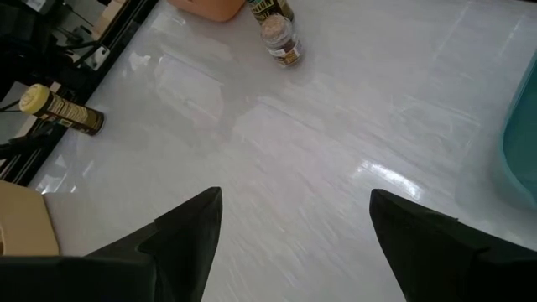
Operator: In the direction the gripper is pointing, how far off is the teal bin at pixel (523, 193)? A rough figure will do. Say it as you would aloud.
Robot: five centimetres
Operator: Sideways adjustment for the teal bin? A rough figure will do. Say it as you would aloud.
Robot: right fifteen centimetres
